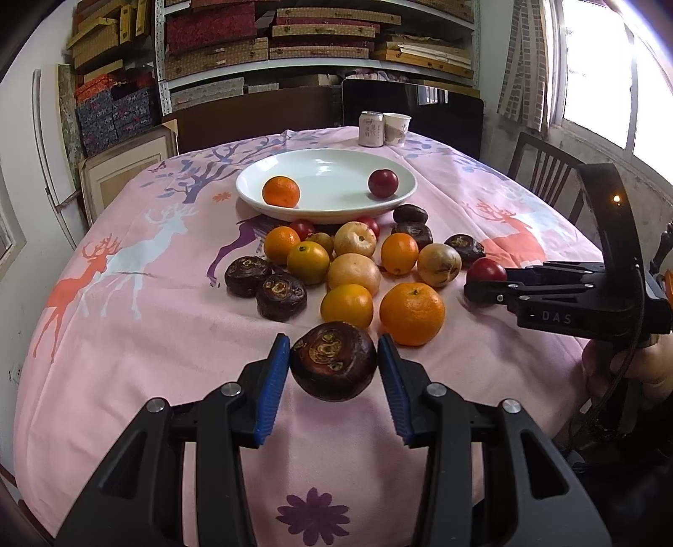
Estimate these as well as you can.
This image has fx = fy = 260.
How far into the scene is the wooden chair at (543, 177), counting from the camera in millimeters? ~691 mm
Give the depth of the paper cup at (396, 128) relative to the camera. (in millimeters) ~560 mm
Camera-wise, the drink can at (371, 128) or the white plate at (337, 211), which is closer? the white plate
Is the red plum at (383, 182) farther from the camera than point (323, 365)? yes
